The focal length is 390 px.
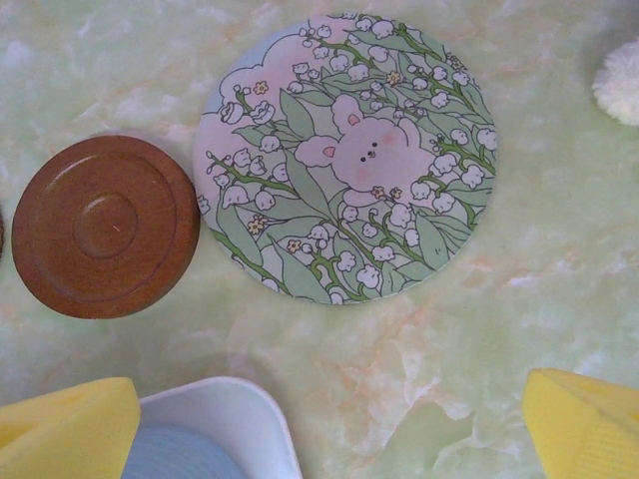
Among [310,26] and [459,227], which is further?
[310,26]

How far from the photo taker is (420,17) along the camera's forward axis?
0.802 feet

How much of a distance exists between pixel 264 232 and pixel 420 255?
0.089 metres

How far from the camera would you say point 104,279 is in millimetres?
219

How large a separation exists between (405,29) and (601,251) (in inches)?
6.83

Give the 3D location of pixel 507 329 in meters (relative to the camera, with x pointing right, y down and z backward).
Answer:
(0.099, 0.048, -0.207)

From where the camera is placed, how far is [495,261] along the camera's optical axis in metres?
0.214

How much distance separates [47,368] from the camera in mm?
220

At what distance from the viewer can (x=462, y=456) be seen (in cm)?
19.7

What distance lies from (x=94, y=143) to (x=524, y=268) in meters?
0.260

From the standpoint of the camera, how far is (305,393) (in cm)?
20.8

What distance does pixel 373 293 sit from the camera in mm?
213

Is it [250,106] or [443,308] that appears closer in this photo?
[443,308]

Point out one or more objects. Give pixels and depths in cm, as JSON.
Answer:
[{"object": "round bunny coaster", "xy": [349, 161], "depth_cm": 22.7}]

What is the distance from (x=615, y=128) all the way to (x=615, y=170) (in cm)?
2.6

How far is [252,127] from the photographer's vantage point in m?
0.236

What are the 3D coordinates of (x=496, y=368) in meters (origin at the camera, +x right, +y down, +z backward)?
(0.092, 0.068, -0.204)
